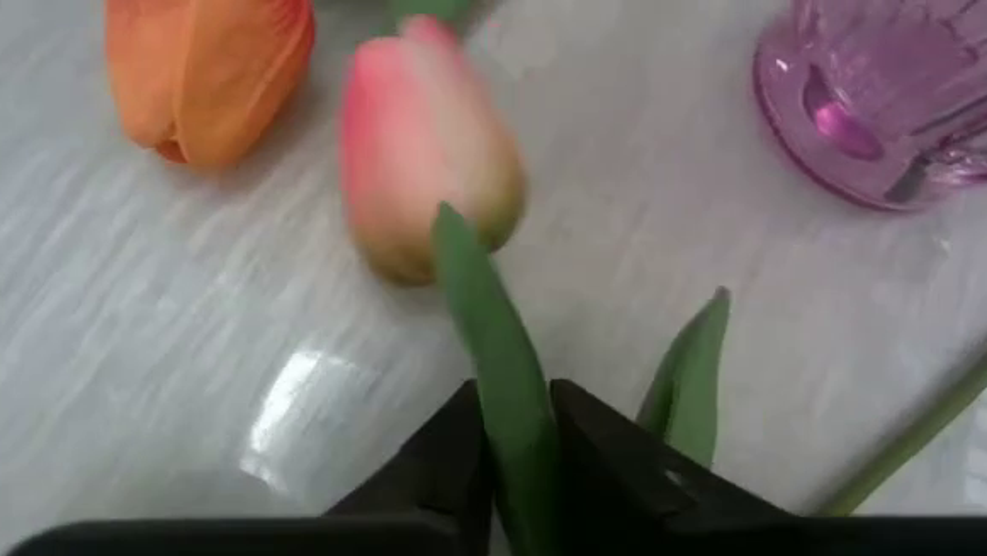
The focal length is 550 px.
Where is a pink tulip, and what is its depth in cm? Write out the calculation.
Location: (432, 155)
Edge pixels: (343, 194), (495, 110)
Size in the image = sqrt((495 - 343)**2 + (194 - 110)**2) = 174 px
Actual size ~ 3.1 cm
Distance = focal length * actual size / size in the image = 550 * 3.1 / 174 = 9.8 cm
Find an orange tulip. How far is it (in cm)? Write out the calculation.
Location: (209, 56)
Edge pixels: (111, 84), (298, 84)
Size in the image = 298 - 111 = 187 px
Actual size ~ 3.2 cm
Distance = focal length * actual size / size in the image = 550 * 3.2 / 187 = 9.4 cm
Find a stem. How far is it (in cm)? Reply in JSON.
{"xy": [964, 391], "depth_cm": 12.1}
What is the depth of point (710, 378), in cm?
11.4
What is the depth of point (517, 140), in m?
0.122
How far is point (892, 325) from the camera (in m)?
0.123
